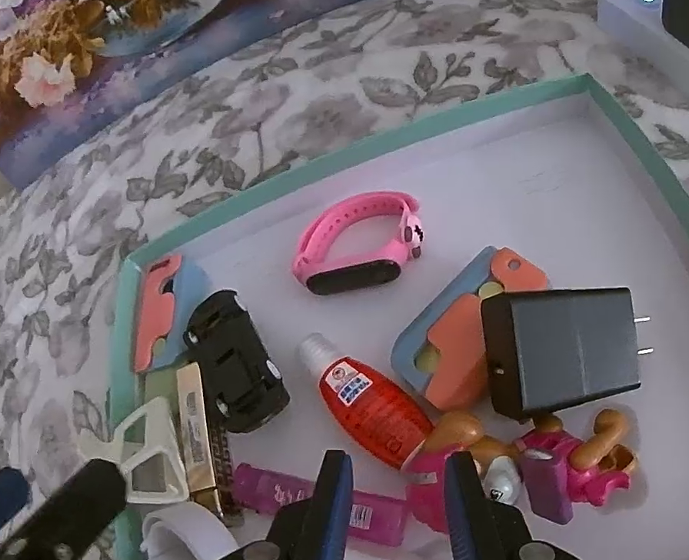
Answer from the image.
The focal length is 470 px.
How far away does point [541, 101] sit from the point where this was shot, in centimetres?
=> It's 22.8 cm away.
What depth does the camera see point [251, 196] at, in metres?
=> 0.263 m, roughly.
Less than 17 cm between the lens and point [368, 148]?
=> No.
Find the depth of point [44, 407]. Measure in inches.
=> Close to 11.9 in.
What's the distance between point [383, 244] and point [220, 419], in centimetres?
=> 11.8 cm or so.
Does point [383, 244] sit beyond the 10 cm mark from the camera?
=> Yes.
